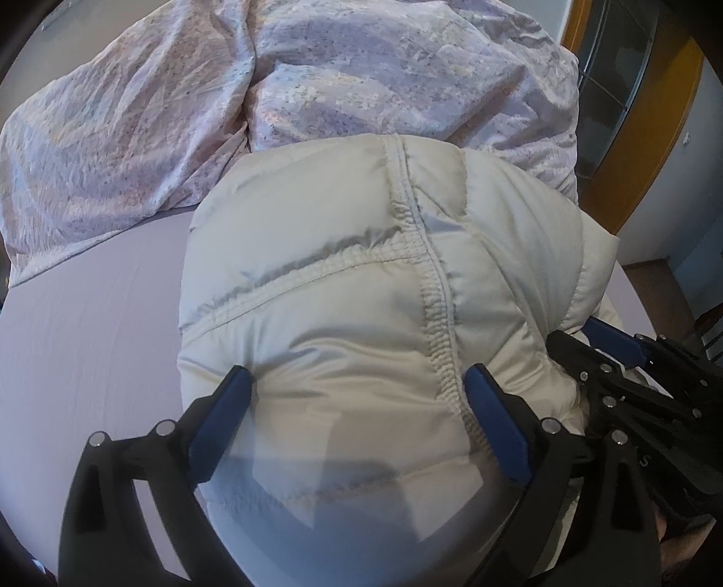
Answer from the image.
- the spot at pixel column 519, row 84 or the spot at pixel column 486, row 481 farther away: The spot at pixel column 519, row 84.
- the spot at pixel column 435, row 470 or the spot at pixel column 218, row 284 farther away: The spot at pixel column 218, row 284.
- the spot at pixel column 425, row 387 depth: 105 millimeters.
- 3D distance between the spot at pixel column 486, row 481 and the spot at pixel column 435, row 470: 24 millimeters.
- depth of the spot at pixel column 404, row 345: 109 millimeters.
- the spot at pixel column 460, row 381 distance from lens: 108 millimeters.
